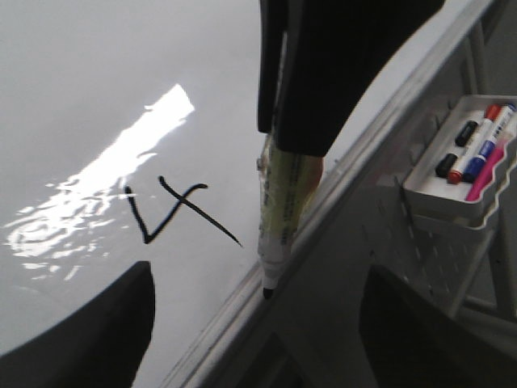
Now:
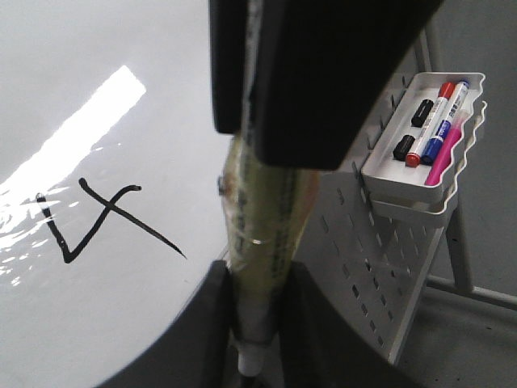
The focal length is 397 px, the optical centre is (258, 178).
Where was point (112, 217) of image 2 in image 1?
[184, 209]
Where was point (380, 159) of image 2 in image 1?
[422, 175]
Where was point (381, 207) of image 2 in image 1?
[421, 221]
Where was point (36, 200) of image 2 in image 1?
[125, 192]
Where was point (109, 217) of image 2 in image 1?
[181, 208]
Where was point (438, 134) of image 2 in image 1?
[481, 154]
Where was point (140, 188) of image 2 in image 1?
[207, 187]
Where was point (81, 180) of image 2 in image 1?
[160, 178]
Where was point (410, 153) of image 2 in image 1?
[452, 170]
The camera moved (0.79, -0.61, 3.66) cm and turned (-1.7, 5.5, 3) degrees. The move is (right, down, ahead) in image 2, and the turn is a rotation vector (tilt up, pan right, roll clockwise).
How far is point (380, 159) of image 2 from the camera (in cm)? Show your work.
Match in image 1: (422, 175)
Lens distortion: small
Corrected for the turn = (422, 175) rotated by (1.7, -5.5, -3) degrees = (378, 156)
Parallax in y = 156 − 159 = -3 px, too small to triangulate
Estimated depth ≈ 46.9 cm
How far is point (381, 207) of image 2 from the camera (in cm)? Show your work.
Match in image 1: (421, 221)
Lens distortion: small
Corrected for the turn = (421, 221) rotated by (1.7, -5.5, -3) degrees = (379, 201)
Parallax in y = 201 − 207 = -6 px, too small to triangulate
Estimated depth ≈ 46.9 cm
